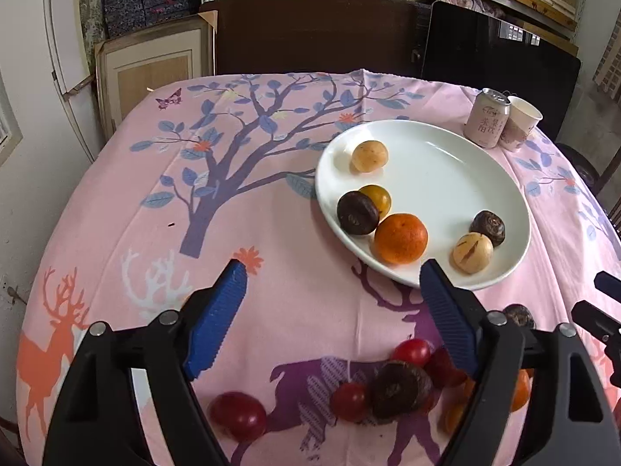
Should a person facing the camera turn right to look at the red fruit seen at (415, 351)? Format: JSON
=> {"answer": "no"}
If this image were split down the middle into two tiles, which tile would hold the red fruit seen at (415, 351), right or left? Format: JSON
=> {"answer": "right"}
